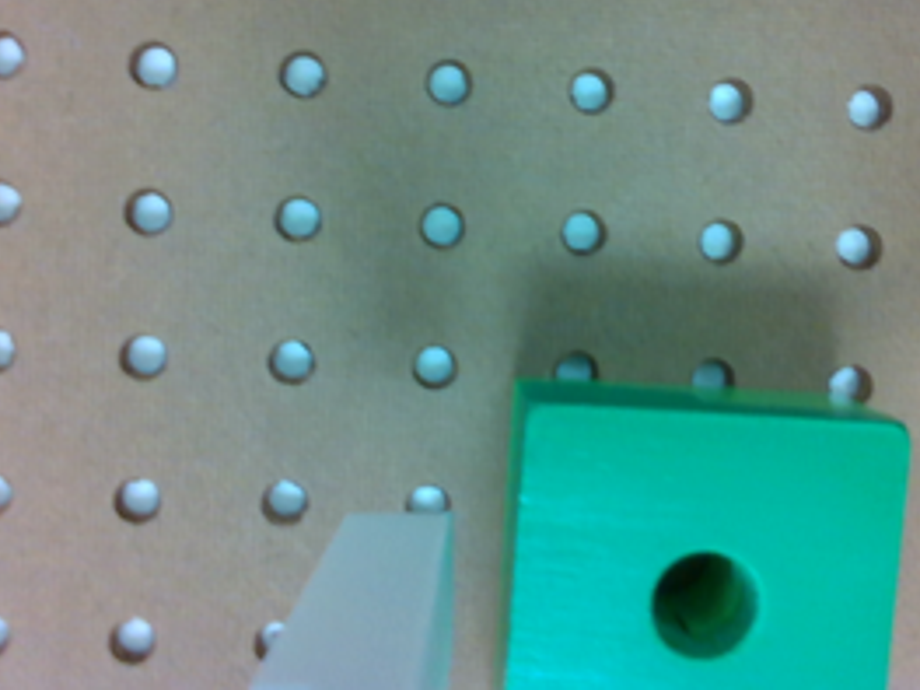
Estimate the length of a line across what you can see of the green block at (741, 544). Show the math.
Actual span ≈ 6.0 cm
Edge pixels: (509, 534), (897, 551)
Span in pixels = sqrt((897 - 509)^2 + (551 - 534)^2) = 388 px
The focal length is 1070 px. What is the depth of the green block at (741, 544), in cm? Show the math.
Distance = focal length * actual span / span in pixels = 1070 * 6.0 / 388 = 16.5 cm
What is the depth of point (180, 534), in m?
0.191
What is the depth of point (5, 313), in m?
0.187
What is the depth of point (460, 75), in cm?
19.2
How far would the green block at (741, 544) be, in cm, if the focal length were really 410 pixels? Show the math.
Distance = focal length * actual span / span in pixels = 410 * 6.0 / 388 = 6.3 cm
